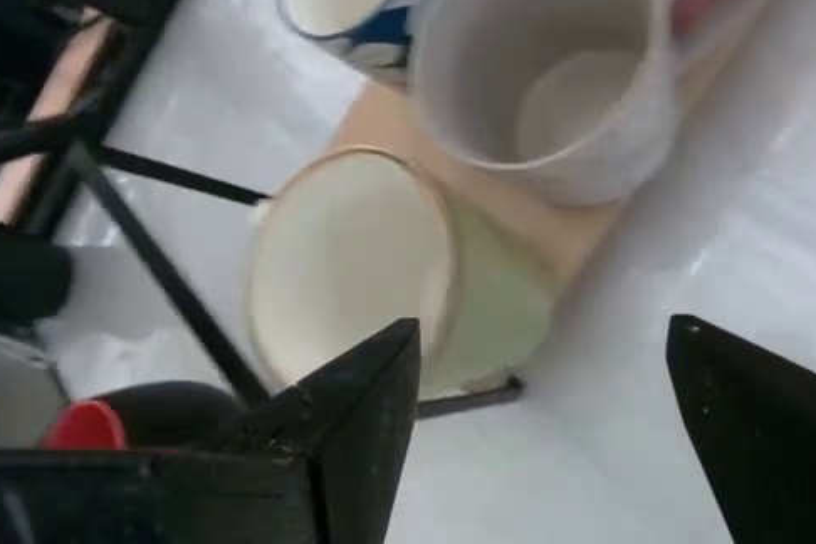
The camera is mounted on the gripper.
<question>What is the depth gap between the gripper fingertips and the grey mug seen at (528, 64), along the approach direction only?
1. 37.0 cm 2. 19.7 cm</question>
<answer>2. 19.7 cm</answer>
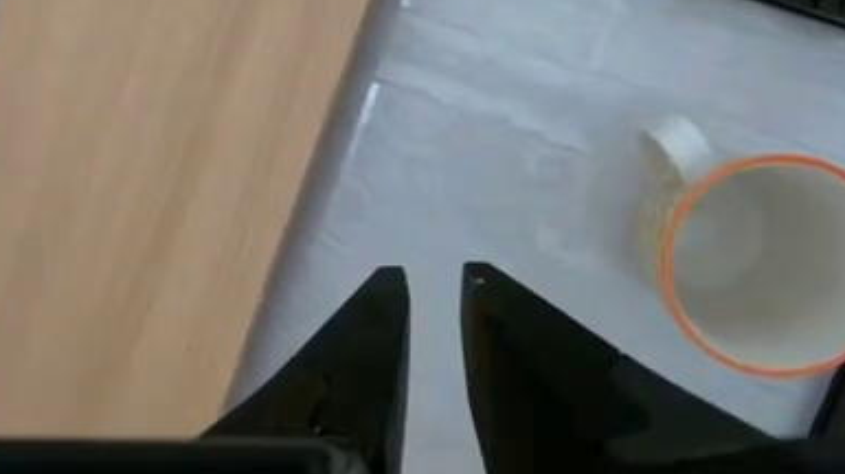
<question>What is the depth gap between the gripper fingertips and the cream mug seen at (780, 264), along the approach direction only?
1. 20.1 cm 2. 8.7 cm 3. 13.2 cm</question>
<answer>1. 20.1 cm</answer>
